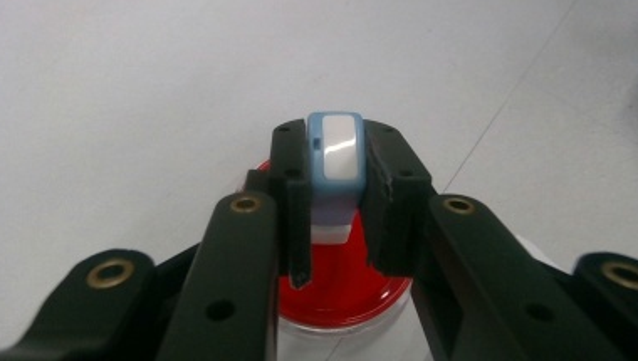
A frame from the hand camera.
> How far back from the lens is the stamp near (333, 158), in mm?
Roughly 101mm.
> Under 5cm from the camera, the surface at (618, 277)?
No
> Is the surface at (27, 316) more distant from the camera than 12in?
No
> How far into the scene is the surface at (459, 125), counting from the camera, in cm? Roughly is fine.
It's roughly 19cm from the lens.
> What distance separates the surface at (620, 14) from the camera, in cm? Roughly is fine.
I'd say 25cm.
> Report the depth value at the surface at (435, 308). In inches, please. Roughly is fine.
3in from the camera.
